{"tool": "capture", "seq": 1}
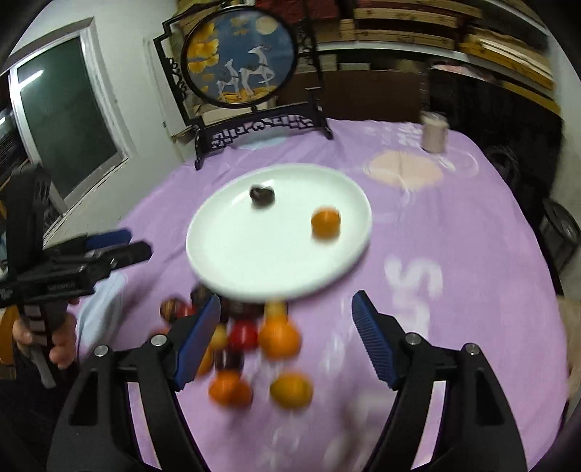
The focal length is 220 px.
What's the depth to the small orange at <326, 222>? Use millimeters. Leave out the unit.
268
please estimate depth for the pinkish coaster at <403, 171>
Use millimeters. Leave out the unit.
371
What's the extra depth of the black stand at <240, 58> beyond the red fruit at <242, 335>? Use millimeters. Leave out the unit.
231
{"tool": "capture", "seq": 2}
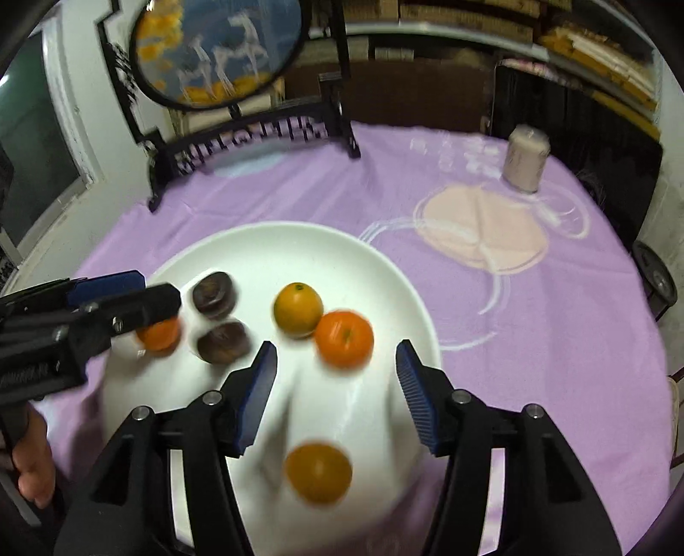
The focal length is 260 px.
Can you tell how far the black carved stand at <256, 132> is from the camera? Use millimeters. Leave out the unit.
399
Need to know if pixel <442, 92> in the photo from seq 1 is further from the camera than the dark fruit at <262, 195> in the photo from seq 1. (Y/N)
Y.
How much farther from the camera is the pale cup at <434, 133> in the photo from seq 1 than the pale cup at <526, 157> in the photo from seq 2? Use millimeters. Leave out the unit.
109
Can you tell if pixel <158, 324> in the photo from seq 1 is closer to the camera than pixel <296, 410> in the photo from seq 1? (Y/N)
N.
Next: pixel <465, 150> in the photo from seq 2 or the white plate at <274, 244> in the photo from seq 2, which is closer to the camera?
white plate at <274, 244> in the photo from seq 2
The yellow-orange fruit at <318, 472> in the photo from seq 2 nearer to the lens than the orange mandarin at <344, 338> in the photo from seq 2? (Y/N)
Y.
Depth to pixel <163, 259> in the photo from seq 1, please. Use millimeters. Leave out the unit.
310
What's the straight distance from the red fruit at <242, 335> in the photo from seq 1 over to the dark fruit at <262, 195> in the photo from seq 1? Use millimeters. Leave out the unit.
217
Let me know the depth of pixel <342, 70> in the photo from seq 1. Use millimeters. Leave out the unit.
911
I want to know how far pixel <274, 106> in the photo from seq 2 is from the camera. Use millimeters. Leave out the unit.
369
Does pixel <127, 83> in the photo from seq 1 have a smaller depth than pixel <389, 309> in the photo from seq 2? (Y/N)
N.
